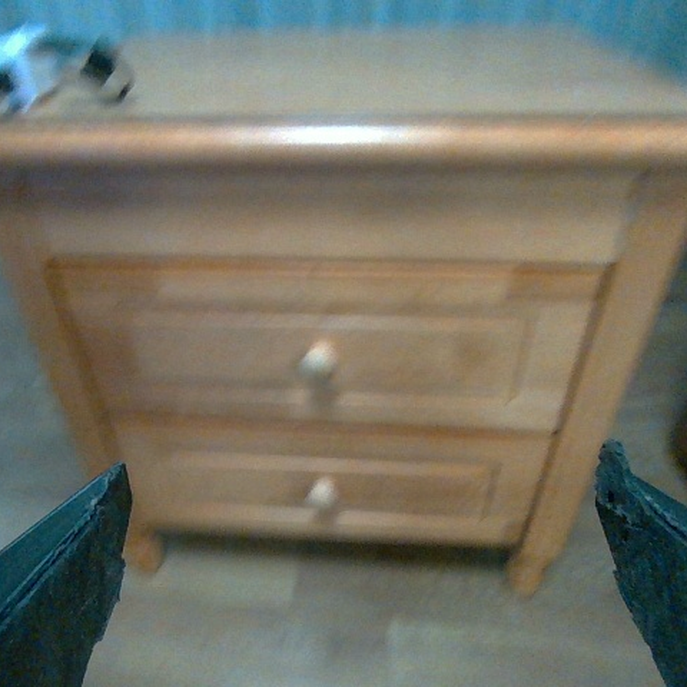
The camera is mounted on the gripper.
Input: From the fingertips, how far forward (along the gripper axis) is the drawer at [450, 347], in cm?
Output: roughly 27.4 centimetres
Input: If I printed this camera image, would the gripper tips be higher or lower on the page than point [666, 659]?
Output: higher
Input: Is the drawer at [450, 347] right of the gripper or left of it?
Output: right
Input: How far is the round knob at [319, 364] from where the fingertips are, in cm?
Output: roughly 30.9 centimetres
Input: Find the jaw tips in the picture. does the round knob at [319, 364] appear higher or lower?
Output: higher
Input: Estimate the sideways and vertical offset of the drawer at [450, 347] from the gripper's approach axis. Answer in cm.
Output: right by 9.3 centimetres; down by 12.9 centimetres
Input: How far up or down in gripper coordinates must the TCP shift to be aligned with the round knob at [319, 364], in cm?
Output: down by 14.4 centimetres
